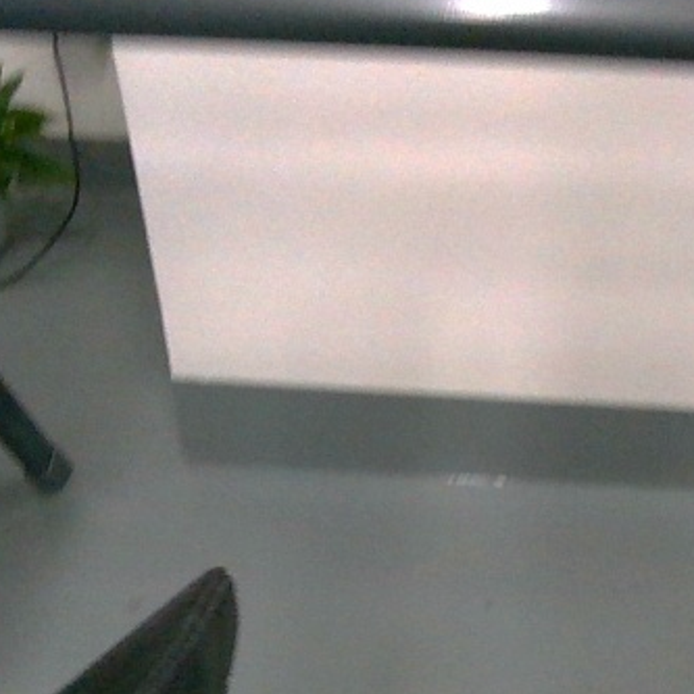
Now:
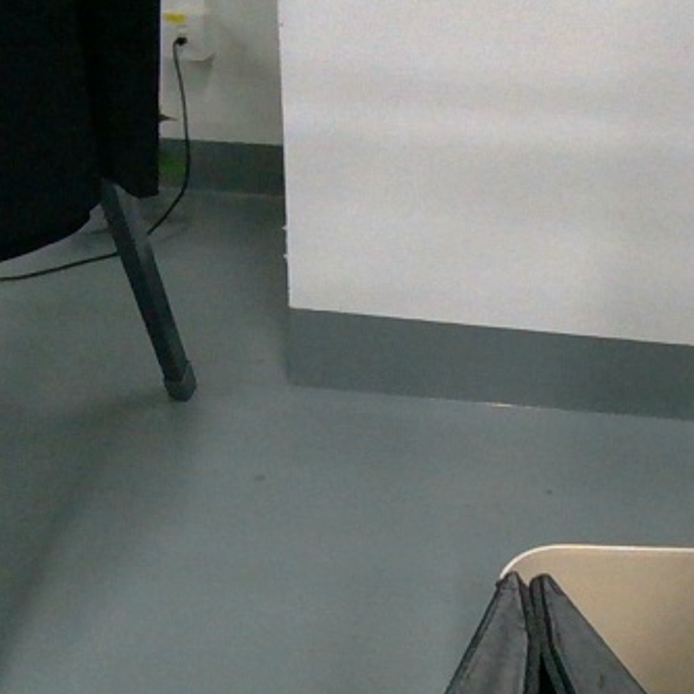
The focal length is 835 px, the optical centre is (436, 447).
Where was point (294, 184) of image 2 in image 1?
[157, 238]
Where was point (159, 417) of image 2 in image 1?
[21, 519]
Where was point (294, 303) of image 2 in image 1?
[176, 375]
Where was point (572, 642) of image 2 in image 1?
on the gripper
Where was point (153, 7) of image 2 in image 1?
out of view
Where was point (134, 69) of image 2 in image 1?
out of view
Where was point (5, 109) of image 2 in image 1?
out of view
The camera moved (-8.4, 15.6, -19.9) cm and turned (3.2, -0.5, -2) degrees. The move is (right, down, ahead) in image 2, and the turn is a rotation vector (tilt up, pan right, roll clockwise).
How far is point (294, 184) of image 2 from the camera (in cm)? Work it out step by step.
Match in image 1: (157, 238)
Lens distortion: small
With the camera's turn undone = (157, 238) rotated by (-3.2, 0.5, 2) degrees = (175, 278)
Shift in x = 175 - 294 = -119 px
Pixels from centre = 175 - 436 = -261 px
Depth = (focal length * move right - pixels from centre * move ahead) / shift = (835 * (-8.4) - (-261) * (-19.9)) / (-119) = (-7014 - 5193.9) / (-119) = -12207.9 / (-119) = 102.6 cm
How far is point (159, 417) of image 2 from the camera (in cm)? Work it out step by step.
Match in image 1: (21, 519)
Lens distortion: small
With the camera's turn undone = (21, 519) rotated by (-3.2, 0.5, 2) degrees = (25, 551)
Shift in x = 25 - 159 = -134 px
Pixels from centre = 25 - 436 = -411 px
Depth = (focal length * move right - pixels from centre * move ahead) / shift = (835 * (-8.4) - (-411) * (-19.9)) / (-134) = (-7014 - 8178.9) / (-134) = -15192.9 / (-134) = 113.4 cm
